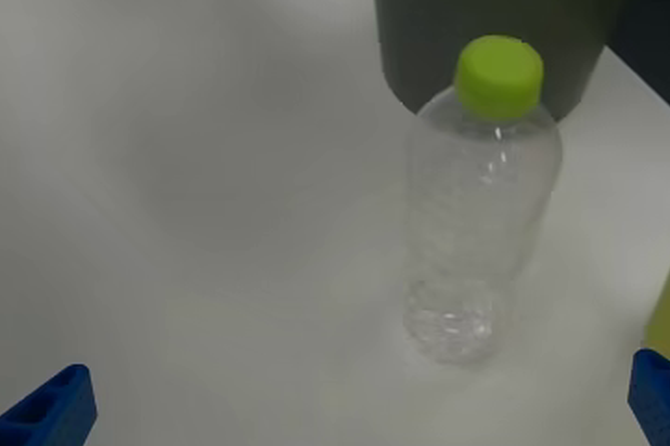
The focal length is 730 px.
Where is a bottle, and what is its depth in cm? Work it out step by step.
Position in the image: (483, 171)
Edges: (408, 177), (541, 220)
Size in pixels = sqrt((541 - 408)**2 + (220 - 177)**2) = 140 px
True size ~ 5.8 cm
Distance = focal length * true size / size in pixels = 730 * 5.8 / 140 = 30.2 cm
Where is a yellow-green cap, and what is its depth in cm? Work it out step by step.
Position in the image: (494, 77)
Edges: (455, 78), (542, 78)
Size in pixels = 542 - 455 = 87 px
True size ~ 3.1 cm
Distance = focal length * true size / size in pixels = 730 * 3.1 / 87 = 26.0 cm
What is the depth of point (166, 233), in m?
0.466
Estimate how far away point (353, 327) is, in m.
0.425
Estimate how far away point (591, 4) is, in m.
0.421
